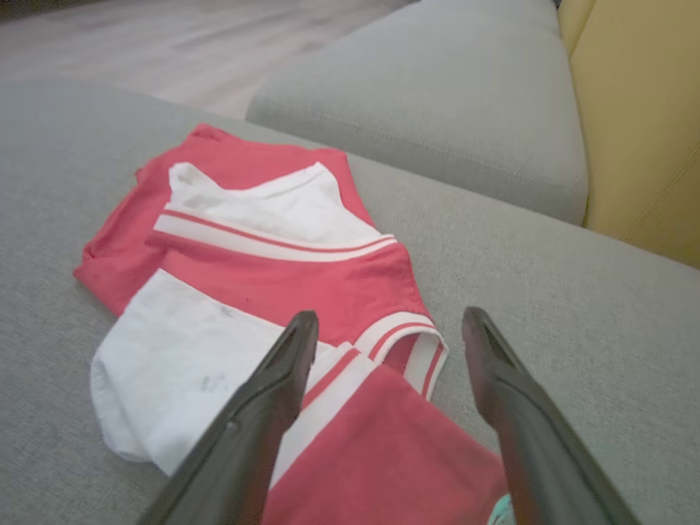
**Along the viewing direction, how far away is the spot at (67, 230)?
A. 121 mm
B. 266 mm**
B.

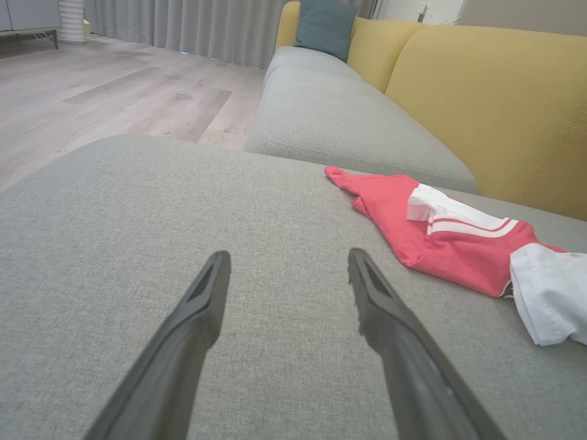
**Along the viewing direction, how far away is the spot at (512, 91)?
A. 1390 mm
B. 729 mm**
B.

